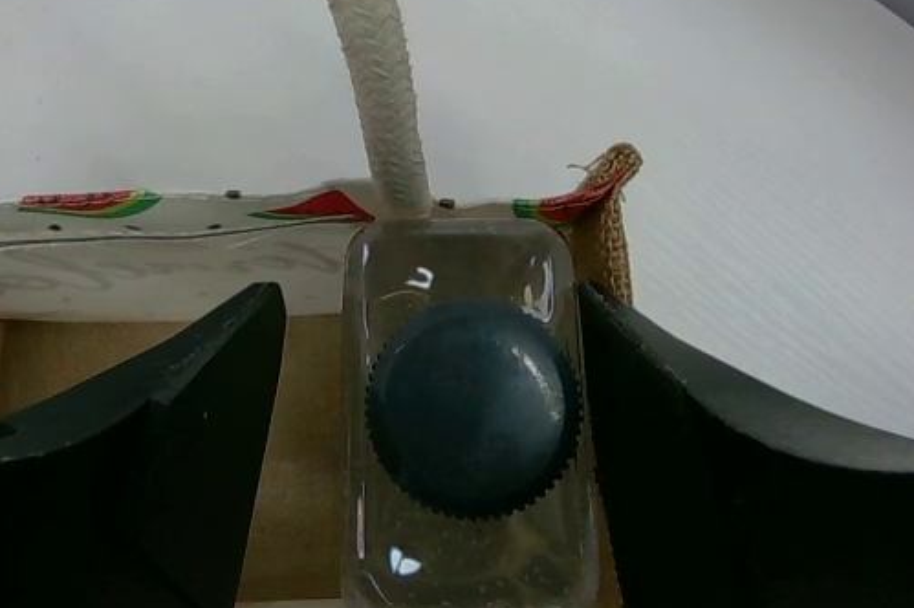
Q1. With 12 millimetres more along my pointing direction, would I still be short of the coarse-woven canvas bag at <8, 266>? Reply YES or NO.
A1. YES

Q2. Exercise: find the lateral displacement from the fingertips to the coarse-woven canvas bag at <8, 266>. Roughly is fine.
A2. Left: 110 millimetres

